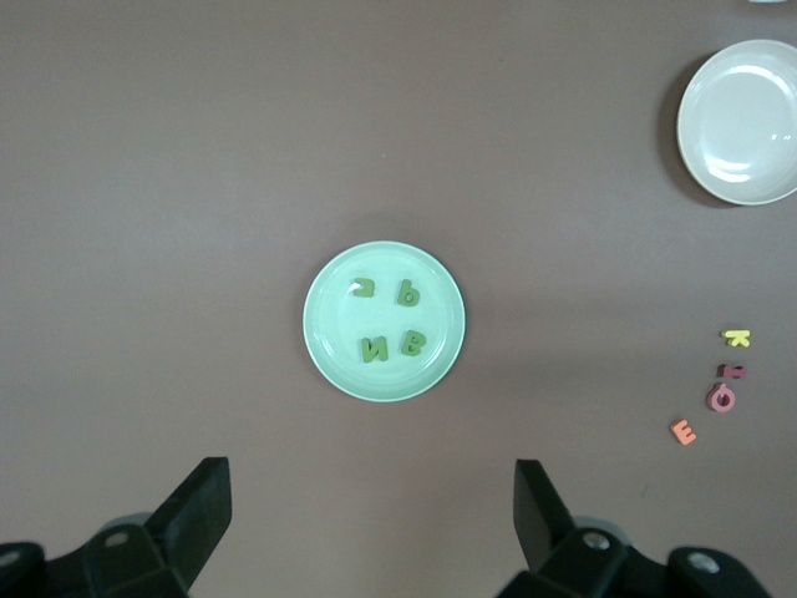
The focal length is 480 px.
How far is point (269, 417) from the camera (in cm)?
62.7
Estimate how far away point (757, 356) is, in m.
0.651
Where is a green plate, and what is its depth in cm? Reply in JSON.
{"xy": [326, 361], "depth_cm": 60.9}
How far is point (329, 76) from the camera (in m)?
0.592
